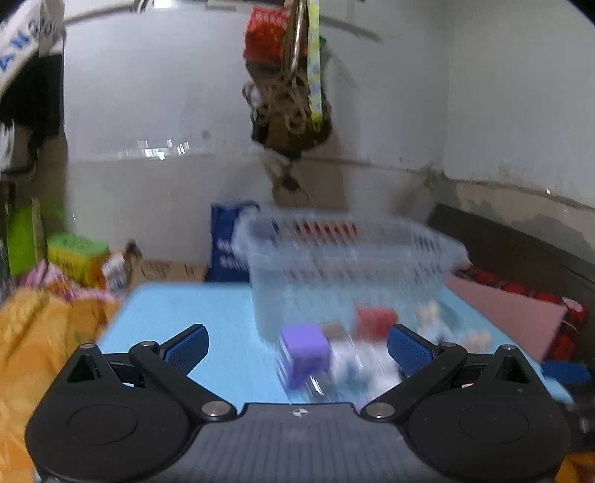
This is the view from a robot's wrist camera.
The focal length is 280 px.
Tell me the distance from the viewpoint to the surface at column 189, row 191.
roughly 1.003 metres
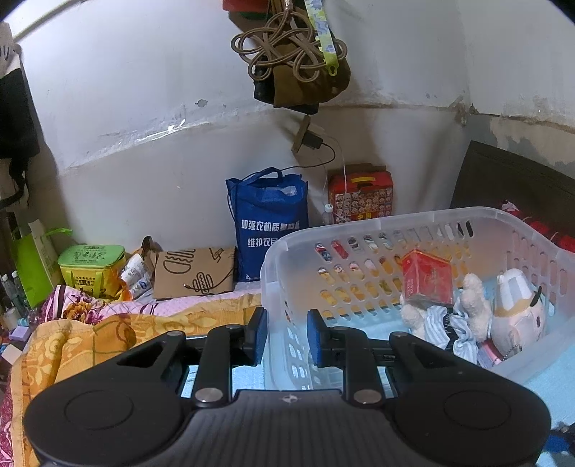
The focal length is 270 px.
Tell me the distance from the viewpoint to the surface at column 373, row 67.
roughly 0.784 metres
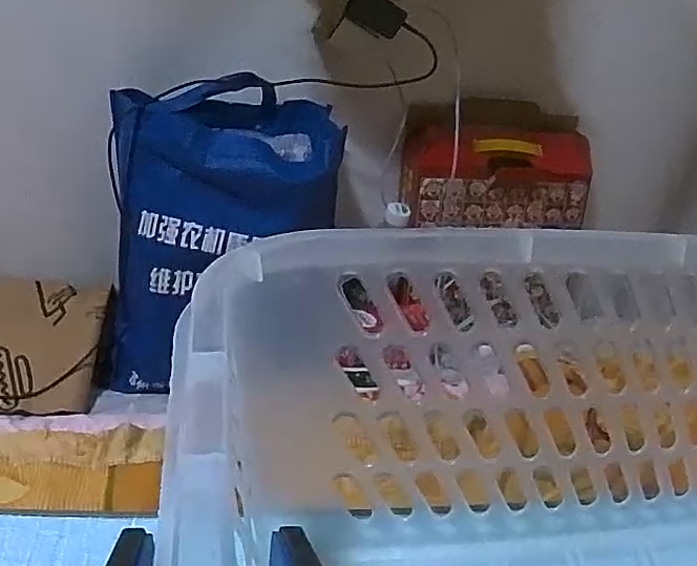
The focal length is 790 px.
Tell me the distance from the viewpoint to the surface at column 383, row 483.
roughly 0.278 metres
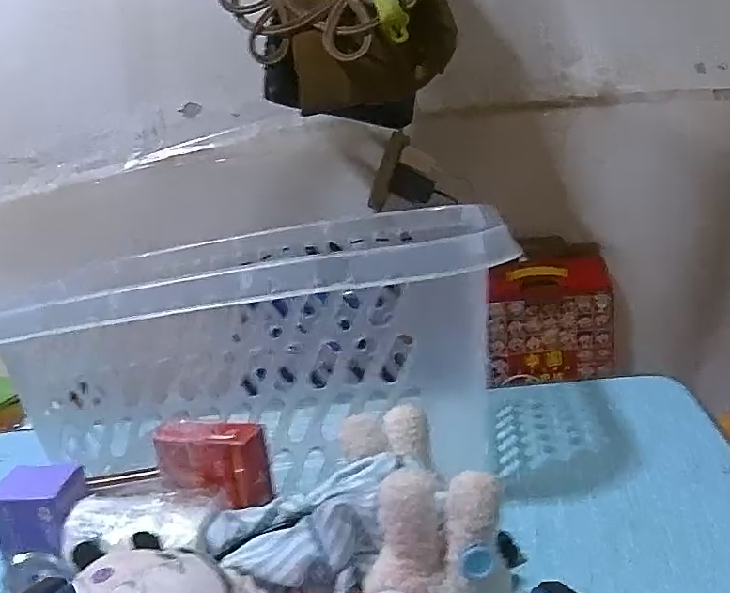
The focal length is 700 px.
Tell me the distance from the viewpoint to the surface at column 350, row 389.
roughly 0.305 metres
